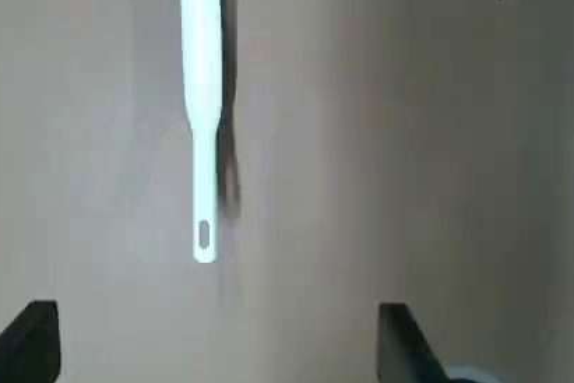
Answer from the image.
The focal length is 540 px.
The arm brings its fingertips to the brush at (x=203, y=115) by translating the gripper 5 cm to the left, 2 cm up and 39 cm forward.
